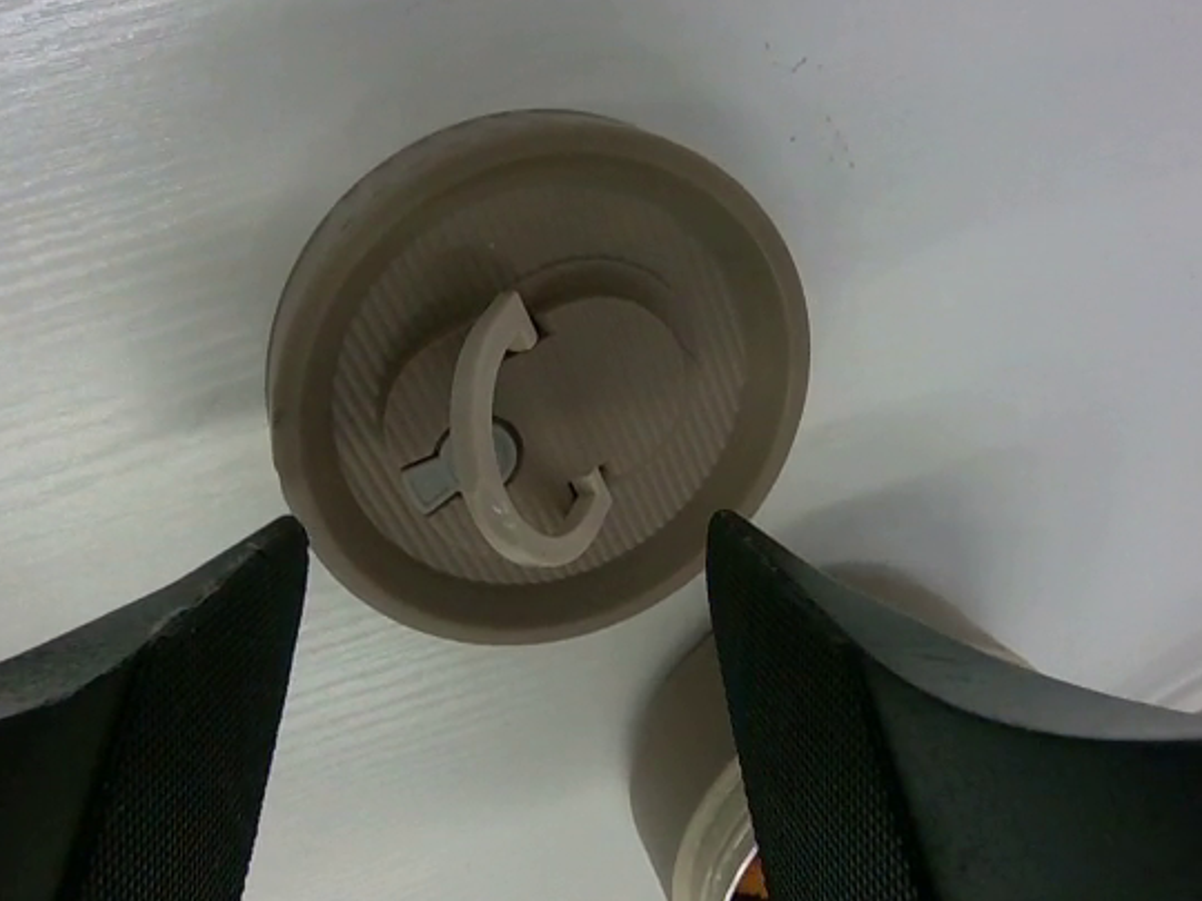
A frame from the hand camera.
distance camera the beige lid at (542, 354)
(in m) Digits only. 0.175
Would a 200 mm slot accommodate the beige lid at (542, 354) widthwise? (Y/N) Y.
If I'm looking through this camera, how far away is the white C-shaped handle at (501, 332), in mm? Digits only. 164
